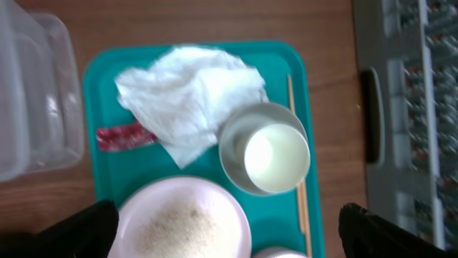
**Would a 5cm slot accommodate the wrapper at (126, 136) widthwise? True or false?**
true

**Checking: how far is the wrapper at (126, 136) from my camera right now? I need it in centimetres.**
29.6cm

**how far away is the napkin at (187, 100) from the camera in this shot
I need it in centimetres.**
31.3cm

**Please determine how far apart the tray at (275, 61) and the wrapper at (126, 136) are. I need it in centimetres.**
23.4cm

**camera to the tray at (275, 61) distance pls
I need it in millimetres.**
346mm

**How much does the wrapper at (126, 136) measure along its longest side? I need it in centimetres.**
6.6cm

